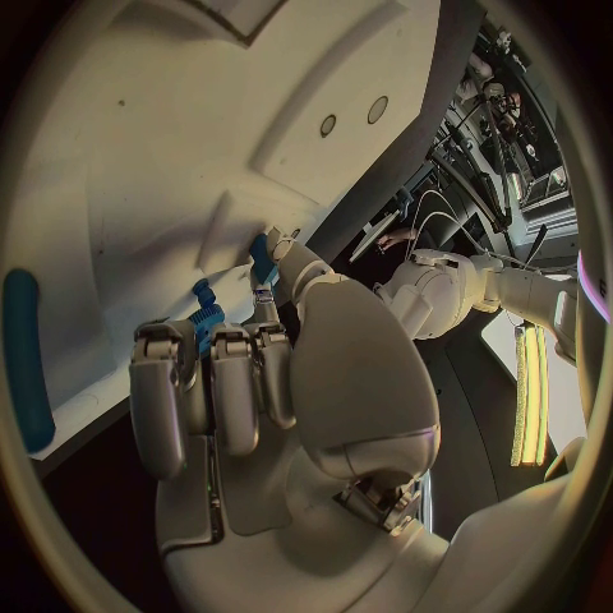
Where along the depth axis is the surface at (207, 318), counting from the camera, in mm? 158 mm
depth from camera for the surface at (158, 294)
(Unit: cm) 9.2 cm
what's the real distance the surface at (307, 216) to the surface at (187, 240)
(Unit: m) 0.119 m
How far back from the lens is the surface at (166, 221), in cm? 6.4 cm
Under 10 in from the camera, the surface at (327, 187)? yep
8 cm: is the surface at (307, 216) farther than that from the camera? yep
